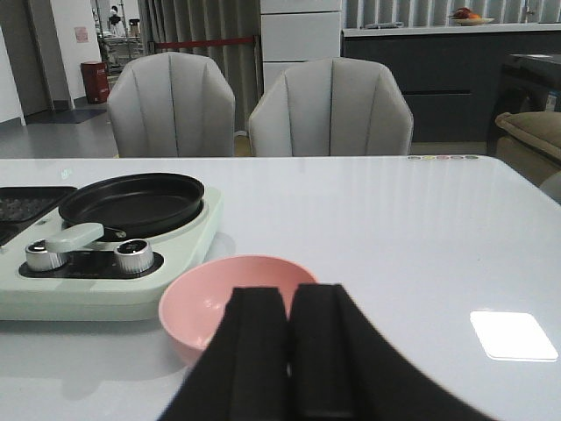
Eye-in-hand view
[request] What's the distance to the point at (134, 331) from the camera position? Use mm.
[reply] Maybe 406 mm.
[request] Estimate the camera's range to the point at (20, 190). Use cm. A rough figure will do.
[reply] The point at (20, 190) sits about 61 cm away.
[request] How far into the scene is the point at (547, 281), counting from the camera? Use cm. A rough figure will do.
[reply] 46 cm from the camera.
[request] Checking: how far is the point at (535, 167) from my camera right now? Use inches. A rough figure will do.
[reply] The depth is 54 in.
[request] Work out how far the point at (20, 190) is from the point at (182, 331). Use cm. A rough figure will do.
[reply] Looks like 40 cm.
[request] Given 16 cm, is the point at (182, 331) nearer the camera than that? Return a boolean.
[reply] false
